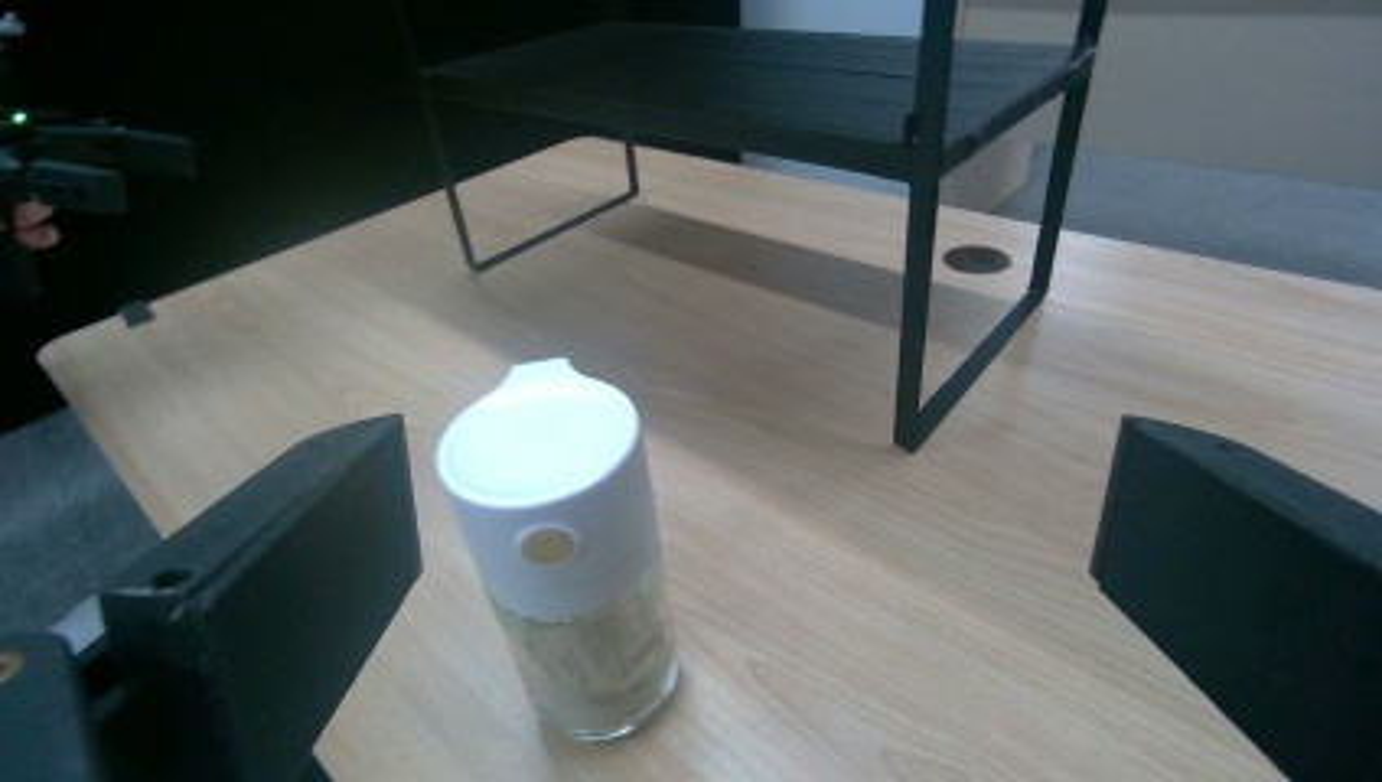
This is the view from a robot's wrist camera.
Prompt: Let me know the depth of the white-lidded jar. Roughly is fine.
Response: About 23 cm

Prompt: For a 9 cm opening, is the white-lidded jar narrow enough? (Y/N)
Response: Y

